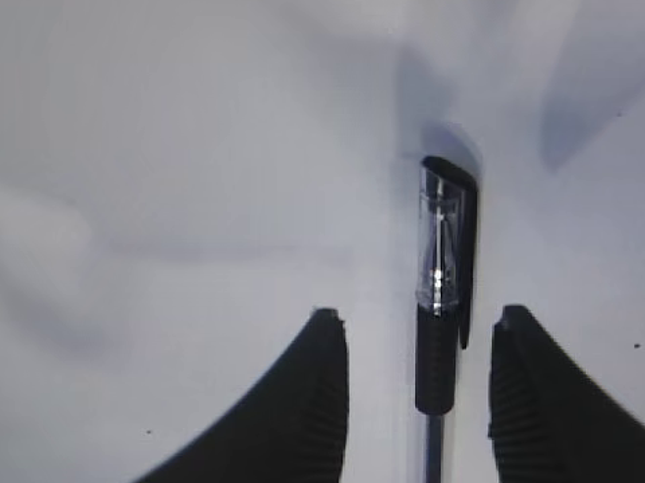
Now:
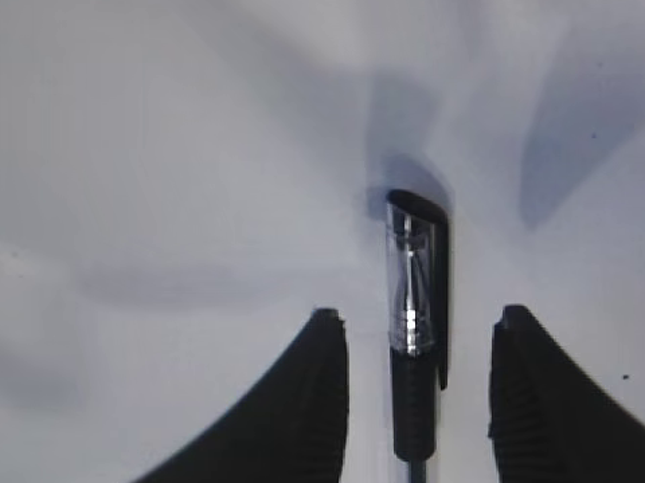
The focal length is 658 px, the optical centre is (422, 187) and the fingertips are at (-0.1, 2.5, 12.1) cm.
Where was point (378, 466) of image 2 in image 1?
[399, 419]
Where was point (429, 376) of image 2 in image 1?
[452, 334]
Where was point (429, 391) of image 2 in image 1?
[451, 348]
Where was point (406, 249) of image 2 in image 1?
[438, 212]
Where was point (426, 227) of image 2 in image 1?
[457, 192]
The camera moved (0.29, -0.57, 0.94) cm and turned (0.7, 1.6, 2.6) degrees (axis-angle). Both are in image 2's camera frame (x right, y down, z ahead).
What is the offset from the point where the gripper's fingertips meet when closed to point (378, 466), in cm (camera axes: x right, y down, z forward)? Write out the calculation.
In image 1: (399, 419)
Lens distortion: small
Without the rotation = (399, 419) rotated by (-0.7, -1.6, -2.6) degrees = (391, 430)
Disparity in y = 430 - 466 = -36 px
Pixels from centre = 430 - 187 = 243 px
Depth = (focal length · move down - pixels from centre · move ahead) / disparity = (658 · (-0.57) - 243 · 0.94) / (-36) = (-375.06 - 228.42) / (-36) = -603.48 / (-36) = 16.8 cm
Right of the camera = (x - centre x) · depth / focal length = (378 - 422) · 16.8 / 658 = -1.1 cm
Down from the camera = (y - centre y) · depth / focal length = (466 - 187) · 16.8 / 658 = 7.1 cm
Offset = (right, down, depth) - fingertips = (-1.1, 7.1, 16.8) - (-0.1, 2.5, 12.1) = (-1.0, 4.6, 4.7) cm
Between the fingers? no
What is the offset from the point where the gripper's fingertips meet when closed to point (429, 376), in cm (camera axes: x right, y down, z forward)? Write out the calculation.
In image 1: (452, 334)
Lens distortion: small
Without the rotation = (452, 334) rotated by (-0.7, -1.6, -2.6) degrees = (440, 341)
Disparity in y = 341 - 376 = -35 px
Pixels from centre = 341 - 187 = 154 px
Depth = (focal length · move down - pixels from centre · move ahead) / disparity = (658 · (-0.57) - 154 · 0.94) / (-35) = (-375.06 - 144.76) / (-35) = -519.82 / (-35) = 14.9 cm
Right of the camera = (x - centre x) · depth / focal length = (429 - 422) · 14.9 / 658 = 0.2 cm
Down from the camera = (y - centre y) · depth / focal length = (376 - 187) · 14.9 / 658 = 4.3 cm
Offset = (right, down, depth) - fingertips = (0.2, 4.3, 14.9) - (-0.1, 2.5, 12.1) = (0.3, 1.8, 2.8) cm
Between the fingers? no
